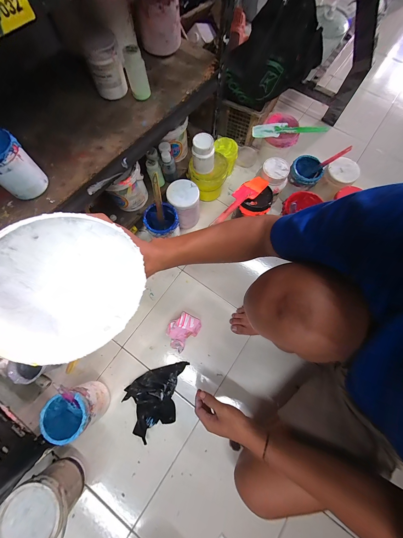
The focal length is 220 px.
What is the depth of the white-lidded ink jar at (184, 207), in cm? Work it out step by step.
Opposite edges: (175, 180), (195, 225)
Actual size ~ 16.2 cm
Apparent size = sqrt((195 - 175)**2 + (225 - 180)**2) = 49 px
Depth = focal length * actual size / apparent size = 220 * 16.2 / 49 = 72.7 cm
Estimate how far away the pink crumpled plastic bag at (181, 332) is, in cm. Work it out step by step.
Opposite edges: (197, 318), (171, 347)
Actual size ~ 11.7 cm
Apparent size = sqrt((197 - 171)**2 + (347 - 318)**2) = 39 px
Depth = focal length * actual size / apparent size = 220 * 11.7 / 39 = 66.0 cm
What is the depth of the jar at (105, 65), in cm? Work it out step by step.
Opposite edges: (96, 32), (117, 100)
Actual size ~ 15.5 cm
Apparent size = sqrt((117 - 96)**2 + (100 - 32)**2) = 71 px
Depth = focal length * actual size / apparent size = 220 * 15.5 / 71 = 48.0 cm
